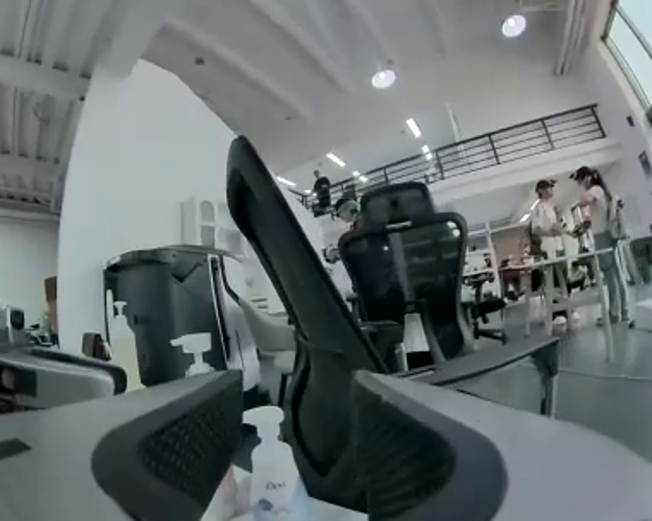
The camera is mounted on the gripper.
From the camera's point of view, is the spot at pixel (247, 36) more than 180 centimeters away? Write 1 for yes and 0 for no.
1
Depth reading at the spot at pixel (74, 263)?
~105.9 centimeters
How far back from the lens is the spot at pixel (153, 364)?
~96.7 centimeters
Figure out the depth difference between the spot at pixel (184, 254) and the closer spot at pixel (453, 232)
~18.1 centimeters
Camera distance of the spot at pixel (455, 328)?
~99.6 centimeters
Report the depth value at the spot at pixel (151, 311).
~100.0 centimeters
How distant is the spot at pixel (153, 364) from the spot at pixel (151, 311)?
~24.1 centimeters
